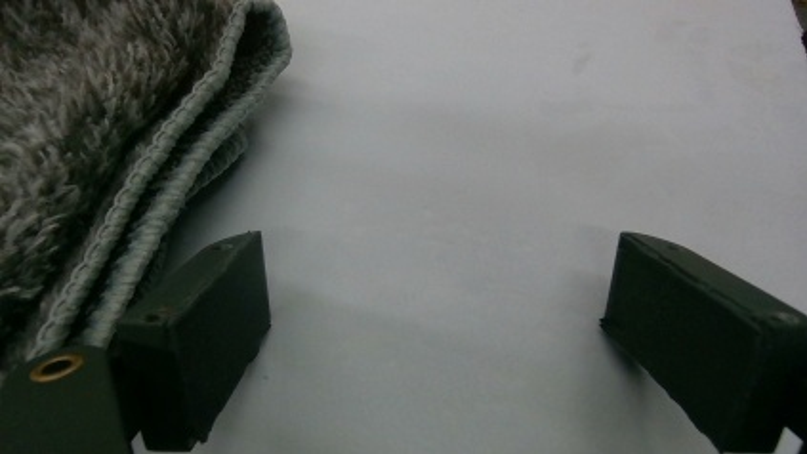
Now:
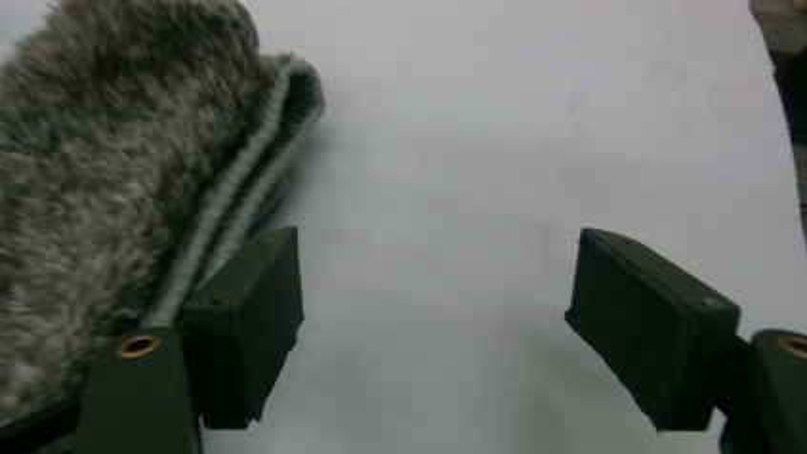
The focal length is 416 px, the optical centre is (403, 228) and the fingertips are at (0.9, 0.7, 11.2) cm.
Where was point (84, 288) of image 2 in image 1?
out of view
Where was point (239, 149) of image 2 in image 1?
[180, 97]
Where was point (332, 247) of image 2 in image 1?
[303, 224]
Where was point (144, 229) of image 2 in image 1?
[43, 186]
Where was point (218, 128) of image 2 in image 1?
[151, 67]
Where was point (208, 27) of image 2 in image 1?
out of view
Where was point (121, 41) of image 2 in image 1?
out of view
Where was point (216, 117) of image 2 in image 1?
[148, 52]
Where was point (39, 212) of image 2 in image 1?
out of view
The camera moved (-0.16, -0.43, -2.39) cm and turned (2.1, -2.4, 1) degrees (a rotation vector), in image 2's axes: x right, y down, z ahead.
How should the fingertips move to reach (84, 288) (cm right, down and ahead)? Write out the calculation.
In image 1: out of view, so can't triangulate
Estimated depth ~ 10.1 cm
Right of the camera = (x - centre x) * depth / focal length = (84 - 403) * 10.1 / 416 = -7.7 cm
Down from the camera = (y - centre y) * depth / focal length = (288 - 228) * 10.1 / 416 = 1.5 cm
Offset = (right, down, depth) - fingertips = (-7.7, 1.5, 10.1) - (0.9, 0.7, 11.2) = (-8.6, 0.8, -1.1) cm
If I closed now, would that point be between the fingertips? no
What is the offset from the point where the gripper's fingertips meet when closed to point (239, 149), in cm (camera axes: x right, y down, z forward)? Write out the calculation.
In image 1: (180, 97)
Lens distortion: small
Corrected for the turn = (180, 97) rotated by (-2.1, 2.4, -1) degrees = (202, 120)
Shift in x = 202 - 239 = -37 px
Pixels from centre = 202 - 403 = -201 px
Depth = (focal length * move right - pixels from centre * move ahead) / shift = (416 * (-0.16) - (-201) * (-2.39)) / (-37) = (-66.56 - 480.39) / (-37) = -546.95 / (-37) = 14.8 cm
Right of the camera = (x - centre x) * depth / focal length = (239 - 403) * 14.8 / 416 = -5.8 cm
Down from the camera = (y - centre y) * depth / focal length = (149 - 228) * 14.8 / 416 = -2.8 cm
Offset = (right, down, depth) - fingertips = (-5.8, -2.8, 14.8) - (0.9, 0.7, 11.2) = (-6.7, -3.5, 3.6) cm
If I closed now, would that point be between the fingertips? no
